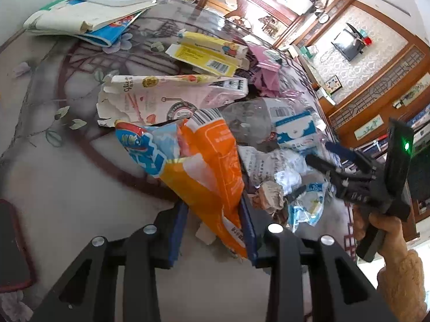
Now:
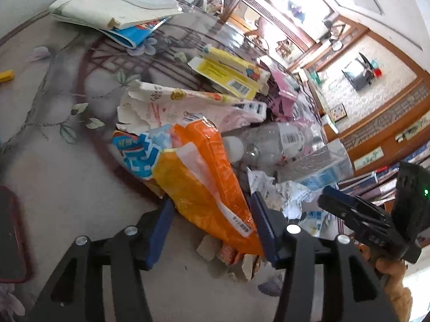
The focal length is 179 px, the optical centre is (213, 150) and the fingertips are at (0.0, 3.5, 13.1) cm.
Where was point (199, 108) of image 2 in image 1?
[176, 92]
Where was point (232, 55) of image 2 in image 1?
[210, 37]
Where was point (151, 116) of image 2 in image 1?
[129, 107]
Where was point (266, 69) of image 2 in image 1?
[243, 44]
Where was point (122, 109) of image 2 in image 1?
[102, 105]
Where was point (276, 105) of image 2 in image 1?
[257, 78]
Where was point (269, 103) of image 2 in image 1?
[250, 78]
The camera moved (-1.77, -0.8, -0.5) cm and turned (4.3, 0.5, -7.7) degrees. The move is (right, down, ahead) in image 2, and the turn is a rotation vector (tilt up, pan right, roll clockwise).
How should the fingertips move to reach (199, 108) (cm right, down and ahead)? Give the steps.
Match in image 1: (176, 92)
Lens distortion: small
With the camera's turn undone = (176, 92) rotated by (-4.3, -0.5, 7.7) degrees = (182, 102)
Parallax in x = 182 - 199 = -17 px
Pixels from centre = 182 - 213 = -31 px
Depth = (focal length * move right - pixels from centre * move ahead) / parallax = (179 * (-1.77) - (-31) * (-0.5)) / (-17) = (-316.83 - 15.5) / (-17) = -332.33 / (-17) = 19.5 cm
Right of the camera = (x - centre x) * depth / focal length = (199 - 213) * 19.5 / 179 = -1.5 cm
Down from the camera = (y - centre y) * depth / focal length = (108 - 150) * 19.5 / 179 = -4.6 cm
Offset = (right, down, depth) - fingertips = (-1.5, -4.6, 19.5) - (0.0, 3.5, 13.1) = (-1.5, -8.1, 6.4) cm
Between the fingers? no
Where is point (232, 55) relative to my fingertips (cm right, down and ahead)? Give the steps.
Match in image 1: (210, 37)
Lens distortion: too large to triangulate
Estimated depth ~ 24.1 cm
Right of the camera ~ 2.9 cm
Down from the camera ~ -14.3 cm
Offset = (right, down, depth) - fingertips = (2.9, -14.3, 24.1) - (0.0, 3.5, 13.1) = (2.9, -17.8, 11.0) cm
Between the fingers? no
